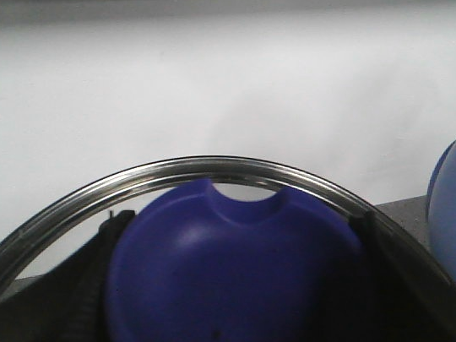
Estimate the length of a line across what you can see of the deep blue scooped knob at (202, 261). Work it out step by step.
Real size: about 5.5 cm
Edges: (111, 261), (365, 261)
Size in pixels = 365 - 111 = 254 px
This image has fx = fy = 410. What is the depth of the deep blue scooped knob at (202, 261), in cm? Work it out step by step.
Distance from the camera = focal length * real size / size in pixels = 410 * 5.5 / 254 = 8.9 cm
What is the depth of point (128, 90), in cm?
35.3
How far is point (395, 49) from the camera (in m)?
0.422
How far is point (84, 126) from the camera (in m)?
0.357
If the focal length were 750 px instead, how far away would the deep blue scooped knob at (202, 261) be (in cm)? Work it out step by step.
Distance from the camera = focal length * real size / size in pixels = 750 * 5.5 / 254 = 16.2 cm
